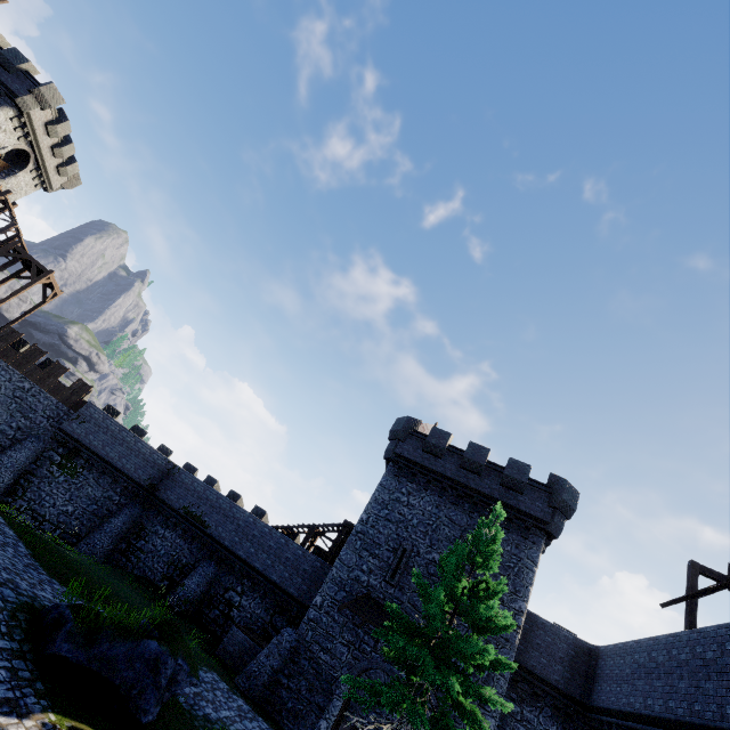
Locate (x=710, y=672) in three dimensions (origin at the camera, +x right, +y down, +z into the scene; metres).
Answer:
(9.87, 8.79, 10.44)

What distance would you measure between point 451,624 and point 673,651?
7.74 meters

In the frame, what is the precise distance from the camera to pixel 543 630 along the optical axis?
19.6m

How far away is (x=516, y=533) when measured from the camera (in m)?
20.6

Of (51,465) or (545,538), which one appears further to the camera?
(51,465)

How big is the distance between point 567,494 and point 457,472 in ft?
20.0

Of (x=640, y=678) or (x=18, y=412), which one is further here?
(x=18, y=412)

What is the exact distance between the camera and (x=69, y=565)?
661 inches

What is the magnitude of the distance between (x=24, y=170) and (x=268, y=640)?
43172mm

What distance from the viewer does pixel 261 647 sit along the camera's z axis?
1988cm

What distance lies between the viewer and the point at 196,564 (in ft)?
83.1

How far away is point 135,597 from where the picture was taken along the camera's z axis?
762 inches

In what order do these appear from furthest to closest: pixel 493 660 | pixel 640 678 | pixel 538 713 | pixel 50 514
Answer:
pixel 50 514 → pixel 538 713 → pixel 640 678 → pixel 493 660

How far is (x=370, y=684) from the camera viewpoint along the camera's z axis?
36.4ft

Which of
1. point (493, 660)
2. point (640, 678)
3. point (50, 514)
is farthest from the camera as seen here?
point (50, 514)

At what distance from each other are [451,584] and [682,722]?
7.40 m

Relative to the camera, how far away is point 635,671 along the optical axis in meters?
14.3

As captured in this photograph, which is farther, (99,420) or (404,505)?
(99,420)

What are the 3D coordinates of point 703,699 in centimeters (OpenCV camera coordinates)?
(957, 947, 1033)

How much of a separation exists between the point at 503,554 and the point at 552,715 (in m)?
7.18

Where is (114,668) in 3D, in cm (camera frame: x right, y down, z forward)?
(-656, 797, 957)

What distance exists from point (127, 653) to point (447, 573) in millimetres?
9533

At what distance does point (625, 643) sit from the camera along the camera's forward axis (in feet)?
51.9
